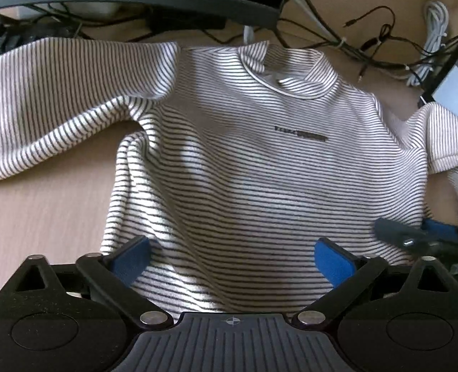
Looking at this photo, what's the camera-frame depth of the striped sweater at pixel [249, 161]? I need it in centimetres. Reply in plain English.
The striped sweater at pixel [249, 161] is at a depth of 20.3 cm.
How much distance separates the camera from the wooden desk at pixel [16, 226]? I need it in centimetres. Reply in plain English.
The wooden desk at pixel [16, 226] sits 13.4 cm from the camera.
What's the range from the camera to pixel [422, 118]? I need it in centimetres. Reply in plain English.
From the viewpoint of this photo, pixel [422, 118] is 25.6 cm away.
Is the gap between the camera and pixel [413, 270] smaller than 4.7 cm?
Nope
